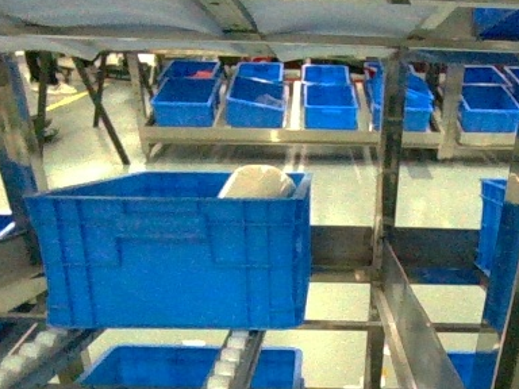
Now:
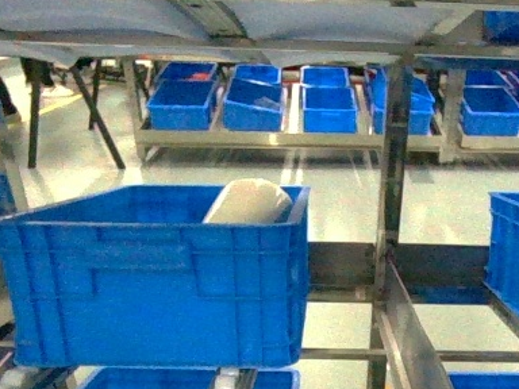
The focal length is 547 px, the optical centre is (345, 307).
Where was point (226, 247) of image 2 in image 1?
[238, 219]
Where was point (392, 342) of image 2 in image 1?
[388, 315]
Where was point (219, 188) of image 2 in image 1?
[228, 174]
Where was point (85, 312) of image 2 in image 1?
[111, 279]
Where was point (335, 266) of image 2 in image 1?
[336, 249]
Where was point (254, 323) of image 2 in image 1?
[263, 289]
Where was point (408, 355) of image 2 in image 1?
[403, 326]
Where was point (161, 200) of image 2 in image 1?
[173, 186]
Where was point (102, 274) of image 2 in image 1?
[126, 243]
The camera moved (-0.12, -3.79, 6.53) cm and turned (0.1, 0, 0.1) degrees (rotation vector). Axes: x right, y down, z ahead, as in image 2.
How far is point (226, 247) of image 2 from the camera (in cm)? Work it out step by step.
Same point in image 1: (238, 219)
Lens distortion: small
Corrected for the turn = (238, 219) rotated by (-0.1, 0, -0.1) degrees = (238, 220)
Shift in y = 220 - 247 = -27 px
Pixels from centre = 220 - 307 = -87 px
Depth = (focal length × move down - pixels from centre × move ahead) / shift = (547 × (-3.79) - (-87) × 6.53) / (-27) = (-2073.13 - (-568.11)) / (-27) = -1505.02 / (-27) = 55.7 cm
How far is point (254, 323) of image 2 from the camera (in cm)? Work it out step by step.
Same point in image 1: (263, 289)
Lens distortion: small
Corrected for the turn = (263, 289) rotated by (-0.1, 0, -0.1) degrees = (263, 290)
Shift in y = 290 - 323 = -33 px
Pixels from centre = 290 - 307 = -17 px
Depth = (focal length × move down - pixels from centre × move ahead) / shift = (547 × (-3.79) - (-17) × 6.53) / (-33) = (-2073.13 - (-111.01)) / (-33) = -1962.12 / (-33) = 59.5 cm
